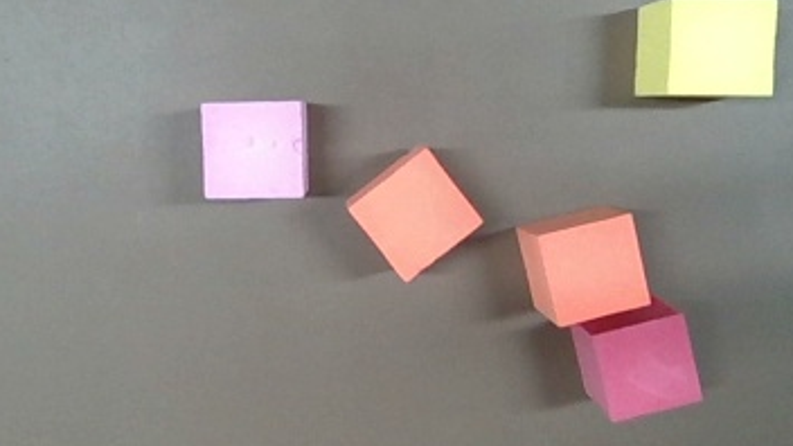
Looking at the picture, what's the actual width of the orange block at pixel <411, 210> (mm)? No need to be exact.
61
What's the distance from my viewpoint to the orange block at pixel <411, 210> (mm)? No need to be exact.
541
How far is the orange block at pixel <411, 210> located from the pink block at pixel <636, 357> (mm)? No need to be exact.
171
